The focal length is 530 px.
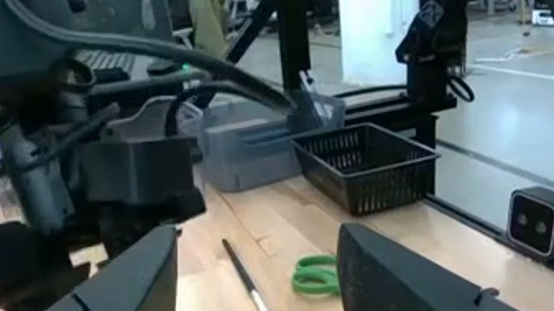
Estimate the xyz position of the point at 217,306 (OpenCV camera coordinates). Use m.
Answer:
(-0.049, 0.122, 0.426)

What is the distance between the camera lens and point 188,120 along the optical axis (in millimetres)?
625

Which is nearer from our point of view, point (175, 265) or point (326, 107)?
point (175, 265)

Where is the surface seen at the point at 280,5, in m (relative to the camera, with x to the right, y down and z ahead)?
(0.002, -0.215, 0.770)

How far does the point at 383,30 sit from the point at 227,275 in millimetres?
3685

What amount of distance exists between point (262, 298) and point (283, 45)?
1.495ft

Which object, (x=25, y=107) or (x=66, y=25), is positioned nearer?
(x=66, y=25)

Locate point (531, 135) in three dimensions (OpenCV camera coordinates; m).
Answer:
(1.327, -0.105, 2.986)

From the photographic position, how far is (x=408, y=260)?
0.090 meters

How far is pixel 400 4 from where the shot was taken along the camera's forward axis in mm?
3858

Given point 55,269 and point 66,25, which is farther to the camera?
point 55,269

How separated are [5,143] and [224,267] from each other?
0.256 metres

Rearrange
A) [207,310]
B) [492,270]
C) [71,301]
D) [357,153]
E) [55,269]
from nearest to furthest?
[71,301], [55,269], [207,310], [492,270], [357,153]

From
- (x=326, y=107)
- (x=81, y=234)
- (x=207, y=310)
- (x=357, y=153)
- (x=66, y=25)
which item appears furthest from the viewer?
(x=326, y=107)

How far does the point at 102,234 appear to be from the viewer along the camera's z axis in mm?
290

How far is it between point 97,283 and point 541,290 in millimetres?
415

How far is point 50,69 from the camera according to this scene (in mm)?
233

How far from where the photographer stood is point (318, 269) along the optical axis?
464mm

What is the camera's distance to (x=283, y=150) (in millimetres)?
664

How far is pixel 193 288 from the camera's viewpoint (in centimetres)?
45.5

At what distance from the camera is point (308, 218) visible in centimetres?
57.2

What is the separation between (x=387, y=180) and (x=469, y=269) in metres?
0.130

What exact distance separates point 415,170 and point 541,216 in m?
0.141
